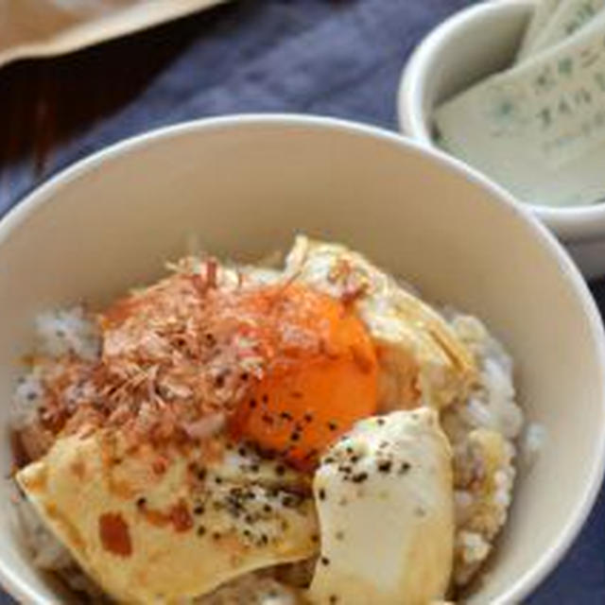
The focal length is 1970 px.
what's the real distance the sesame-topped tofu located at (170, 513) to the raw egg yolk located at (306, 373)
Roughly 1.7 inches
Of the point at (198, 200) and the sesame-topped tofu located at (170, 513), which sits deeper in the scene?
The point at (198, 200)
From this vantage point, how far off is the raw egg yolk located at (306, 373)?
Roughly 16.0 inches
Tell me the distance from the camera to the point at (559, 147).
Roughly 19.7 inches
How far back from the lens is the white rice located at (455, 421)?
Roughly 16.6 inches
